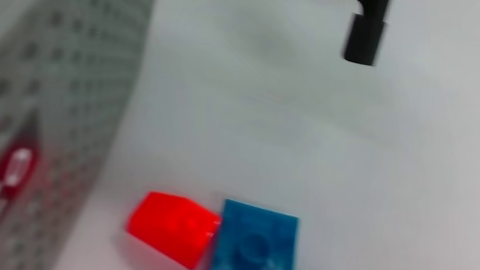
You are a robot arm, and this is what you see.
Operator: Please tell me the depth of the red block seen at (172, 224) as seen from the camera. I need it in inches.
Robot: I'd estimate 8.7 inches.
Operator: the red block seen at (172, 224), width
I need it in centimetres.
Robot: I'd say 2.2 centimetres.
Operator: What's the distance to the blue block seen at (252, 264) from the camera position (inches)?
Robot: That's 8.7 inches.
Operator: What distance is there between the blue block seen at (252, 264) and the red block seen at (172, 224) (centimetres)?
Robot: 3.4 centimetres
